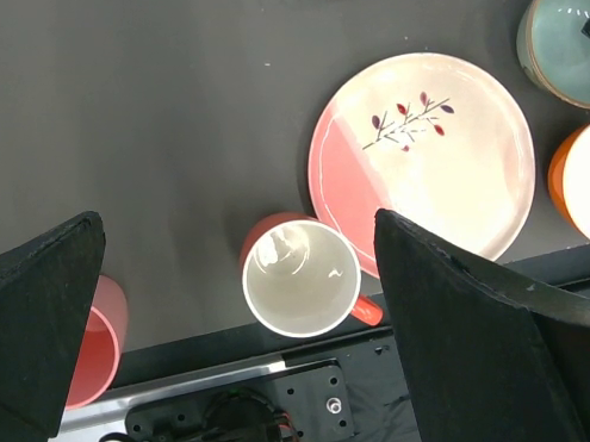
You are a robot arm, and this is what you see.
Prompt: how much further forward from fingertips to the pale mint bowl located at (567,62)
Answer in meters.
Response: 0.252 meters

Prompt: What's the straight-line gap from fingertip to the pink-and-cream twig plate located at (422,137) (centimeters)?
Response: 32.1 centimeters

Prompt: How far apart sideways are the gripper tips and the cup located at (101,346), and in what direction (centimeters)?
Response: 10.8 centimeters left

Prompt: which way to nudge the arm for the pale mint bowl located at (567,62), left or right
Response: right

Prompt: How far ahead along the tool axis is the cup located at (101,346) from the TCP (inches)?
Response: 1.8 inches

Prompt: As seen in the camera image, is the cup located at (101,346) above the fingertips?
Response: no

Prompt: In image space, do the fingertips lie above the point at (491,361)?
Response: yes

